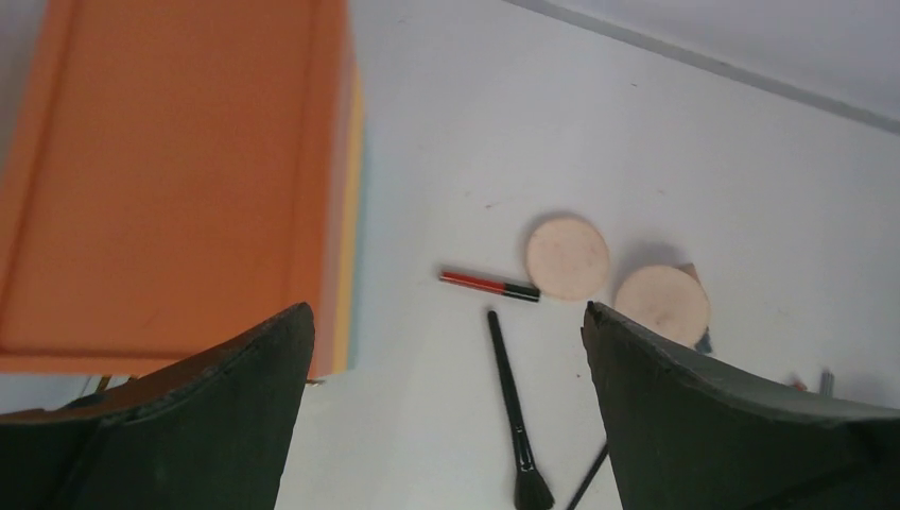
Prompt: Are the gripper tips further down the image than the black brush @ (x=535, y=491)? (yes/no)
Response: no

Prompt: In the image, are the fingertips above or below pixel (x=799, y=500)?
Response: above

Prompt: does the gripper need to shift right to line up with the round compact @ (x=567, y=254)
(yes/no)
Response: yes

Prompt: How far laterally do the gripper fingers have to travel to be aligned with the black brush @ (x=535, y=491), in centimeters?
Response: right by 7.9 centimeters

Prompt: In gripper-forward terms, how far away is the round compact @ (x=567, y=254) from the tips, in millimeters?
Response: 221 millimeters

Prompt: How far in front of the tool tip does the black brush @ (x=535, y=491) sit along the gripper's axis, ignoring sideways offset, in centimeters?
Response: 1.9 centimeters

